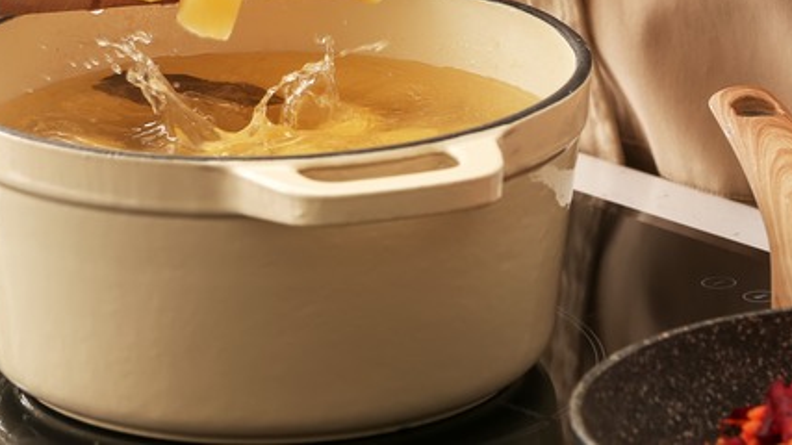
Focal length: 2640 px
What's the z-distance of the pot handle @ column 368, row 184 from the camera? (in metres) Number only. 0.857
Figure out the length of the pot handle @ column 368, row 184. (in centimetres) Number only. 9.0
